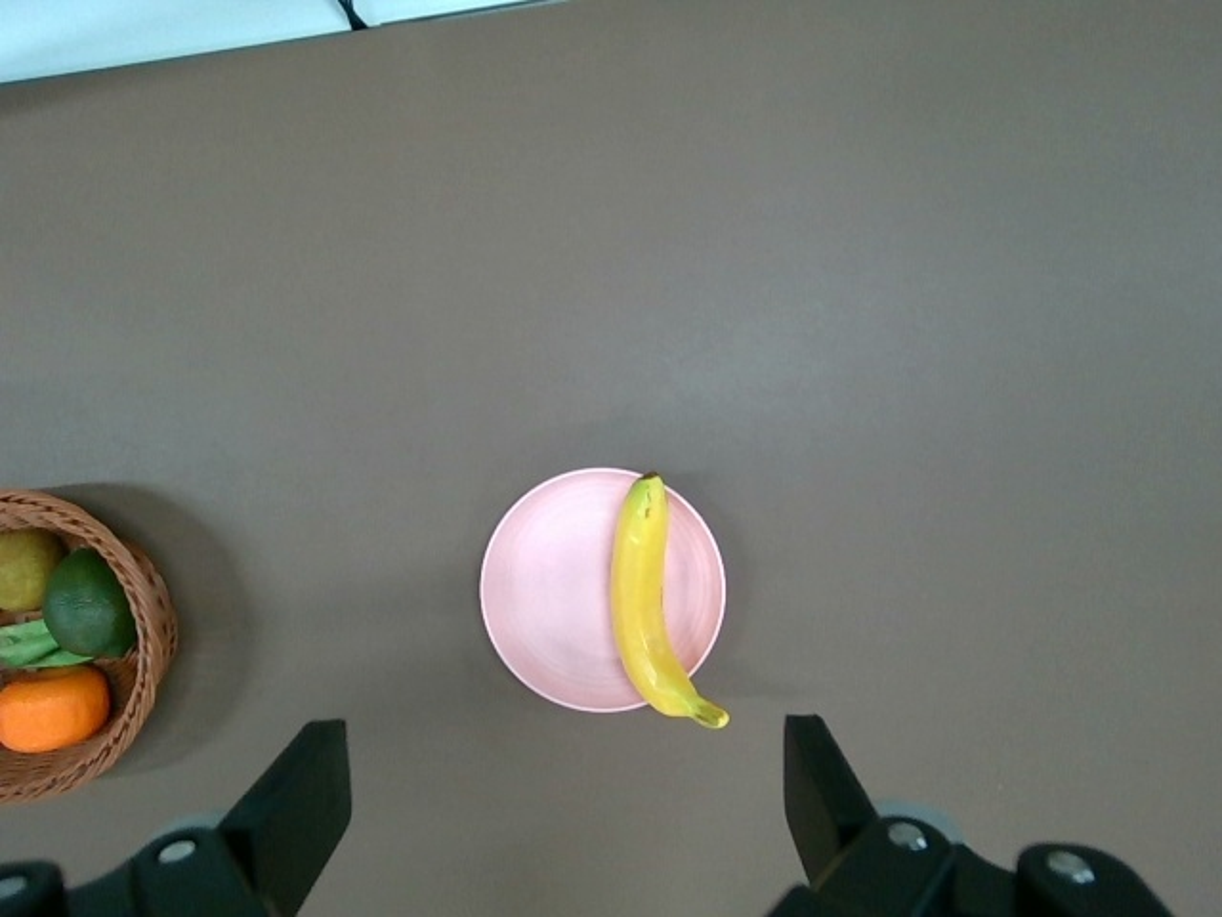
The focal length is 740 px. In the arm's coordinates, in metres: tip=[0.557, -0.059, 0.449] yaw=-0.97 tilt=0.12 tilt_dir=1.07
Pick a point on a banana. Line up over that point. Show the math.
Banana: pixel (646, 602)
Going straight down, the gripper lands at: (626, 534)
Offset right in the image ~ 0.014 m
Offset up in the image ~ -0.053 m
Image right, in the arm's axes = (cos(yaw), sin(yaw)) = (cos(-0.97), sin(-0.97)) = (0.565, -0.825)
Image up, in the arm's axes = (-sin(yaw), cos(yaw)) = (0.825, 0.565)
Move = offset right * image right + offset up * image up = 0.014 * (0.565, -0.825) + (-0.053) * (0.825, 0.565) = (-0.036, -0.041) m
Target = tip + move = (0.557, -0.059) + (-0.036, -0.041) = (0.521, -0.100) m
Distance to move = sqrt((-0.036)**2 + (-0.041)**2) = 0.055 m
Lined up before moving (within 0.02 m)? 0.055 >= 0.02, so no
